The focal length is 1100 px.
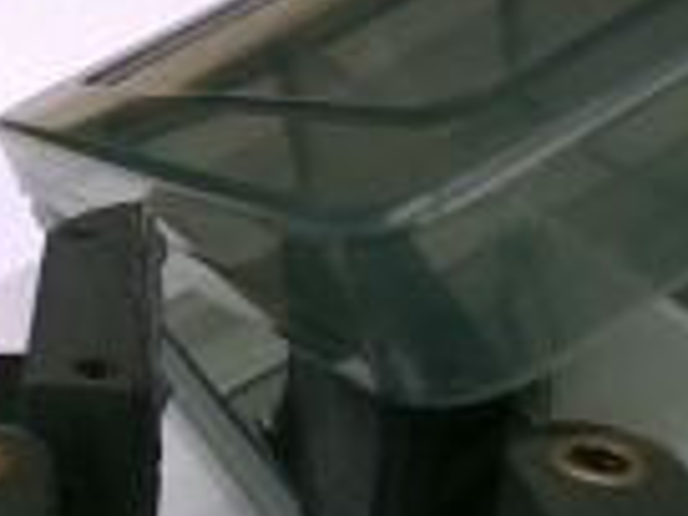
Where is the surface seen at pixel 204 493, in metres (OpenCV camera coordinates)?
(-0.022, 0.038, 0.174)

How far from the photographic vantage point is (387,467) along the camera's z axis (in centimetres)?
8.1

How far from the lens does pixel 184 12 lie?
0.929ft

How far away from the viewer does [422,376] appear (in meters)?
0.080

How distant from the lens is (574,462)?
0.075 m

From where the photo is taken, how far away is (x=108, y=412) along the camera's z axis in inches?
3.07

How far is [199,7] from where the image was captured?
0.284m

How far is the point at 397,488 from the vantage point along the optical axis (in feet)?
0.267

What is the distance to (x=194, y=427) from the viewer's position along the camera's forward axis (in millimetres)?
180

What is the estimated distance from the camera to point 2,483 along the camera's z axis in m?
0.068
